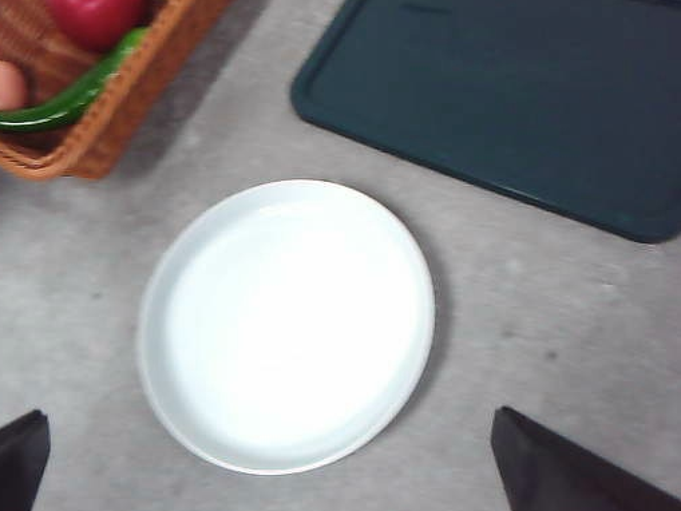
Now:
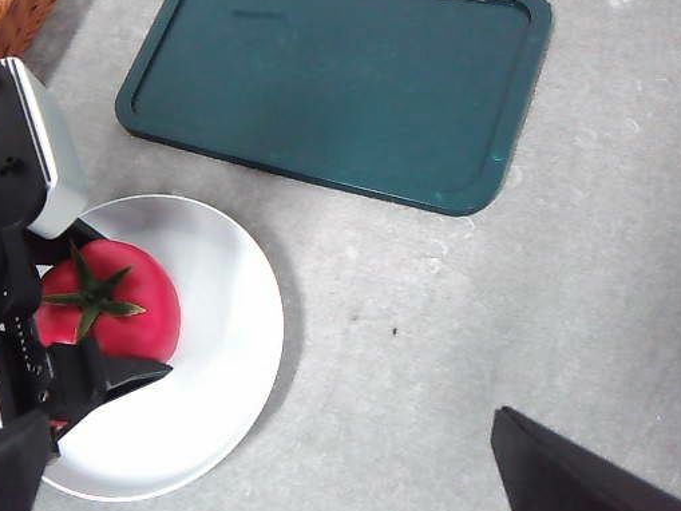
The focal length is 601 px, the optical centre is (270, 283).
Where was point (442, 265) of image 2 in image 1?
[617, 293]
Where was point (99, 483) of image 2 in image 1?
[226, 450]
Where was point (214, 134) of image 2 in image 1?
[383, 126]
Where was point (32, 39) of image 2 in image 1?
[219, 17]
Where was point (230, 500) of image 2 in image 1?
[350, 494]
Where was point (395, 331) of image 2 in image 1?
[552, 355]
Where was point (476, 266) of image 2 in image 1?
[658, 301]
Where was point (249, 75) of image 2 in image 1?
[428, 70]
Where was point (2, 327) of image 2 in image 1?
moved
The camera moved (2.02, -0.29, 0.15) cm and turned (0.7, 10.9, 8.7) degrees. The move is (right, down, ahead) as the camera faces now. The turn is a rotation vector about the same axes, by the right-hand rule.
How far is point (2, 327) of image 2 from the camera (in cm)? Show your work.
Match in image 1: it moved, so can't triangulate
Depth by eye ≈ 24.1 cm
